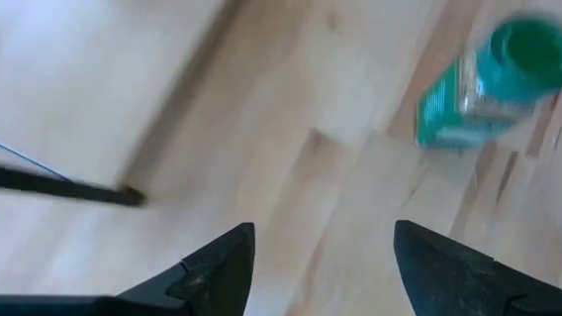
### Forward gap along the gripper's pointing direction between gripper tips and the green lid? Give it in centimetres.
Close to 6.9 cm.

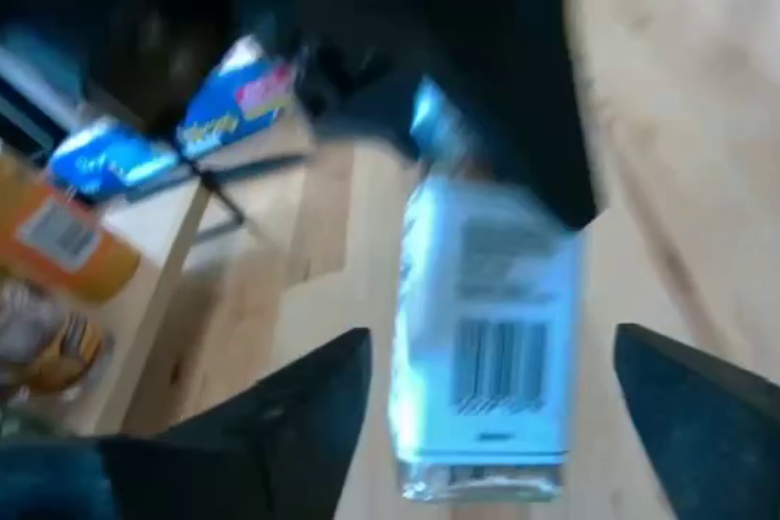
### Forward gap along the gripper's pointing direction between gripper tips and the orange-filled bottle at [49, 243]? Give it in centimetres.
Close to 13.9 cm.

